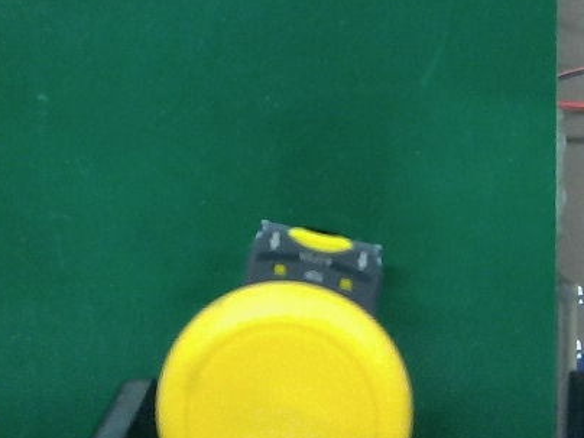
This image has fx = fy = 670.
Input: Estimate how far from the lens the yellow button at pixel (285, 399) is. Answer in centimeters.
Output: Around 13.0 cm
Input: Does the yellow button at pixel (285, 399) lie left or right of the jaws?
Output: Left
